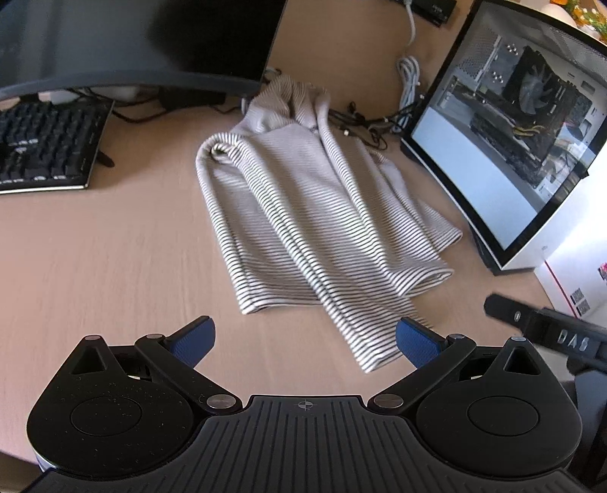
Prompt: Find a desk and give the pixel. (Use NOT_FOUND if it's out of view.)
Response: (95, 258)

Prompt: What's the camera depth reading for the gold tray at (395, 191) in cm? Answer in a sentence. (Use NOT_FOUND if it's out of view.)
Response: NOT_FOUND

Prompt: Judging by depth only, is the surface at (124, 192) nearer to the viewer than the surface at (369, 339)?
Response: no

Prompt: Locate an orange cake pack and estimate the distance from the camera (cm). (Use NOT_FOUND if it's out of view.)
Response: NOT_FOUND

